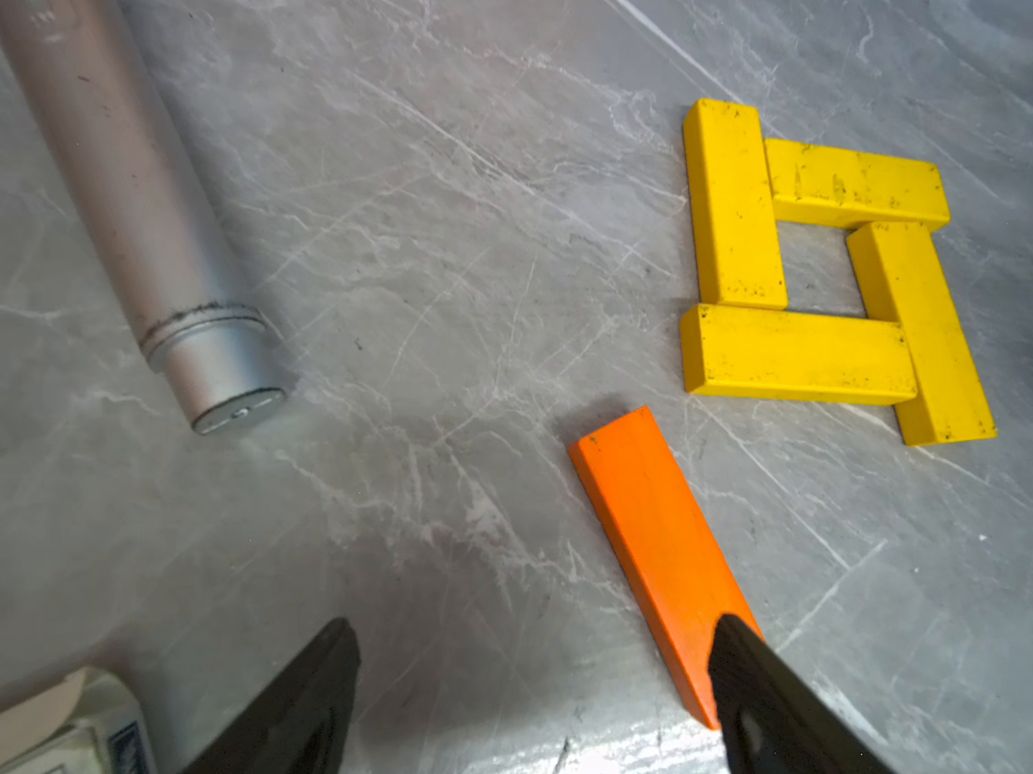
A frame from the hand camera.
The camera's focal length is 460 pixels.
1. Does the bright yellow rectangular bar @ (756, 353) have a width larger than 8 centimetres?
no
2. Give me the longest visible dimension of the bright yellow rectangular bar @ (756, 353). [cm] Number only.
9.3
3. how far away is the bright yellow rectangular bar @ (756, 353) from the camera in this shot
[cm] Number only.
17.2
